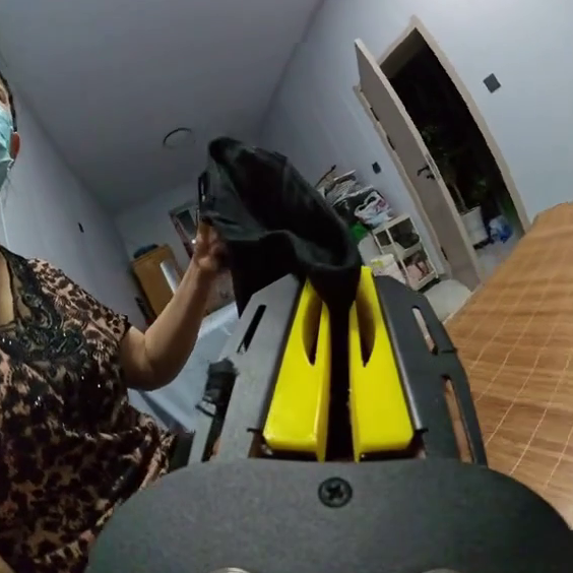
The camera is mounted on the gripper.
shallower of the surface at x=181, y=394 and the surface at x=348, y=51: The surface at x=181, y=394
camera distance the surface at x=402, y=168 minus the surface at x=506, y=83: 1.77 m
the surface at x=498, y=374 distance from viewpoint: 0.66 m
nearer to lens (the surface at x=181, y=63 / the surface at x=492, y=134): The surface at x=492, y=134
true distance the surface at x=498, y=374 to the surface at x=402, y=168: 3.55 m
